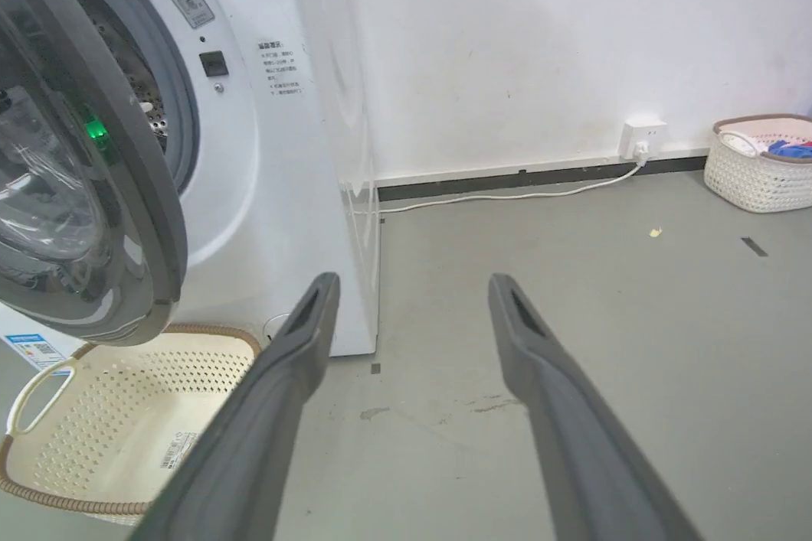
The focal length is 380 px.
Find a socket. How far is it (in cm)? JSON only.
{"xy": [645, 128], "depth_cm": 93.0}
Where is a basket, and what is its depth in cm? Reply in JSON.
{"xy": [767, 182], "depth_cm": 81.3}
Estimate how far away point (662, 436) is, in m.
0.516
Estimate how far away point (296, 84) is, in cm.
35.7
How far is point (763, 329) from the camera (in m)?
0.628
